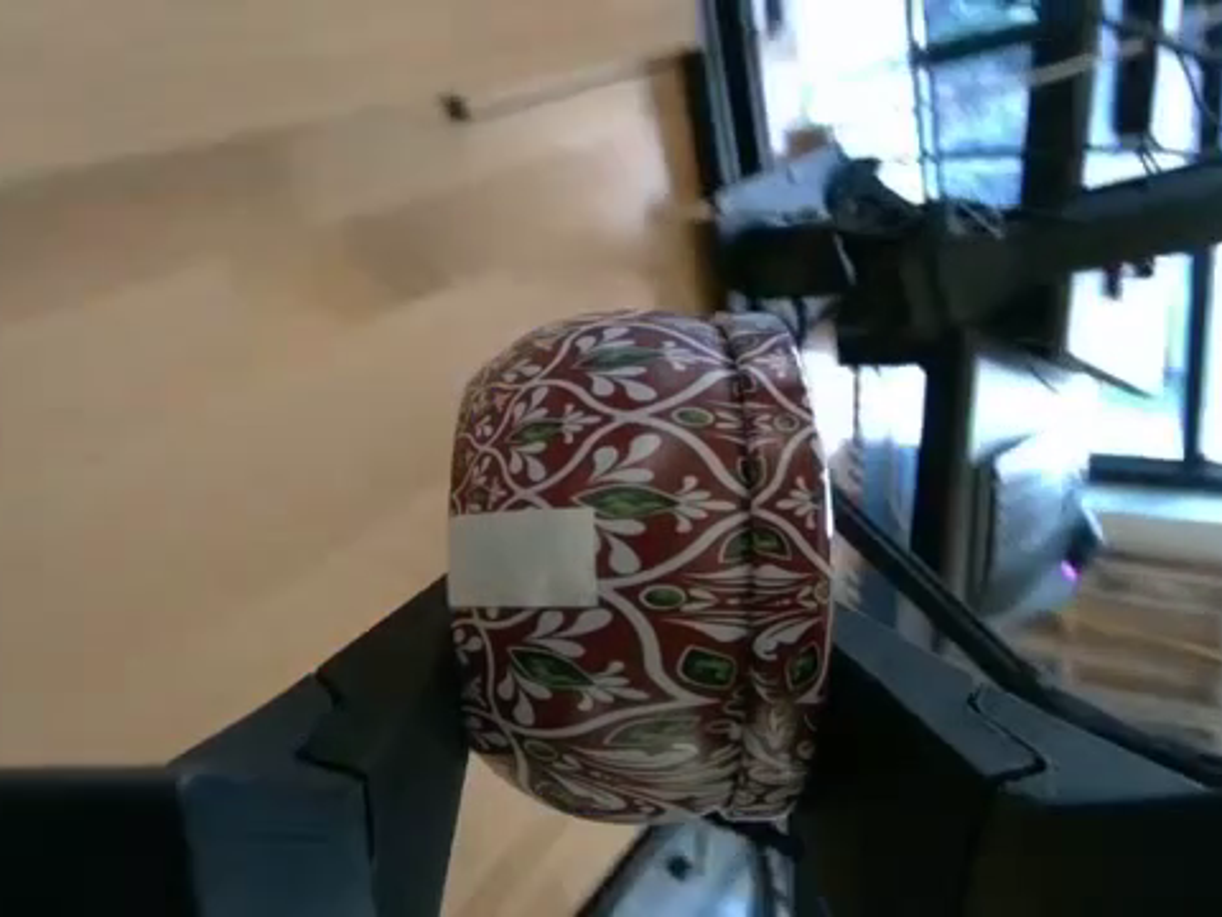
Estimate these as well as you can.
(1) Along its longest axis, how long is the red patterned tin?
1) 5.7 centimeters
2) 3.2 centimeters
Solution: 1)
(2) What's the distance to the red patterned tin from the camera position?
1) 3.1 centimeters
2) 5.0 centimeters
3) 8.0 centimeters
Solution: 3)
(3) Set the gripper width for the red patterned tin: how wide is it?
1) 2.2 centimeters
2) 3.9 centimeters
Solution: 2)
